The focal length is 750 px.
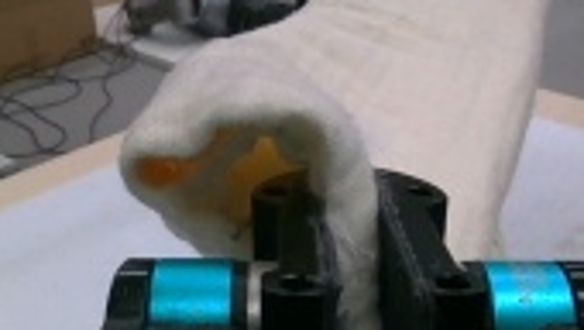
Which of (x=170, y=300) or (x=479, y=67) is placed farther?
(x=479, y=67)

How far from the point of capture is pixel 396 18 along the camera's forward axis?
24.4cm

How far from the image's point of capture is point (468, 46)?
0.787ft

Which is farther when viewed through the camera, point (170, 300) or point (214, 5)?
point (214, 5)

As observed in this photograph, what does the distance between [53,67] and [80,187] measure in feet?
7.324

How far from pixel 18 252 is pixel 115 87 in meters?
2.059

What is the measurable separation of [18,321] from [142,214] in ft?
0.385

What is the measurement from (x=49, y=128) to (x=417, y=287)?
2222 mm

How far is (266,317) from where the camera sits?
0.082 m

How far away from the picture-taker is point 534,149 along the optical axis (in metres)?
0.560

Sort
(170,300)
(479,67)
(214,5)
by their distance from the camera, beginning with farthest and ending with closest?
(214,5) → (479,67) → (170,300)

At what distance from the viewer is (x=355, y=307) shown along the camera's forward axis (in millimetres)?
98

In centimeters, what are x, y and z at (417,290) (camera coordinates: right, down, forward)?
(1.4, 1.4, 8.4)

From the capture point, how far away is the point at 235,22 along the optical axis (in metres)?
2.684

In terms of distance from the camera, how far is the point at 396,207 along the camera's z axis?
0.103 meters

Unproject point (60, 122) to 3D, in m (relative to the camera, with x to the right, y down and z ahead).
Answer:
(-0.694, -0.126, 2.212)

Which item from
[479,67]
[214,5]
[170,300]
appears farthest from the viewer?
[214,5]

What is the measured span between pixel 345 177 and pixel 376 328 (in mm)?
24

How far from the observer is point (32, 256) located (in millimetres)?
440

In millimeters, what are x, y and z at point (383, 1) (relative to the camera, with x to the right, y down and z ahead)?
(29, -53, 249)

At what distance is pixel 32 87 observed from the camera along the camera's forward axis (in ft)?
8.007

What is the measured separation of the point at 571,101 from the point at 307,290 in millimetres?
628
